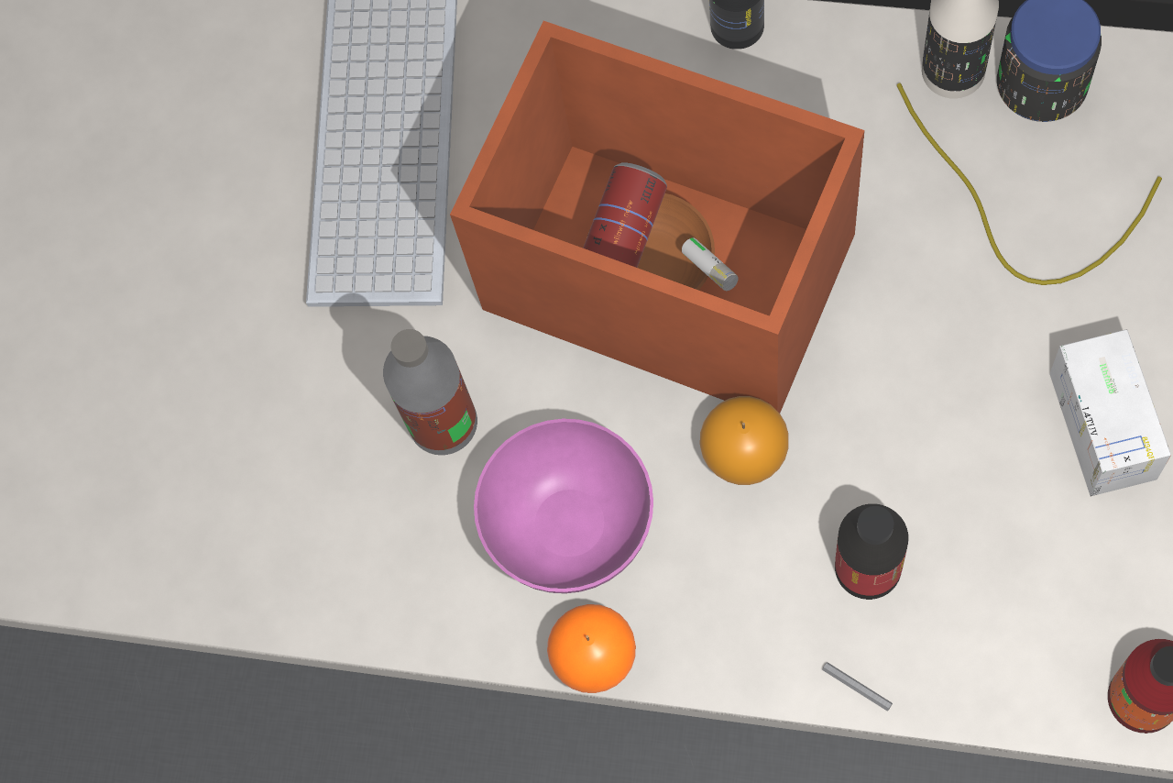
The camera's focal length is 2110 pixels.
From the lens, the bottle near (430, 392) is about 1.8 m away.
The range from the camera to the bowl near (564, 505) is 1.9 m.
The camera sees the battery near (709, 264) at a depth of 1.9 m.
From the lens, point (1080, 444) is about 1.9 m away.
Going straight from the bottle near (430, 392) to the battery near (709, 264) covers 0.3 m.
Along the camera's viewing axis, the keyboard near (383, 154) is 2.1 m out.
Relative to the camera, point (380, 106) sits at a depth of 2.1 m.
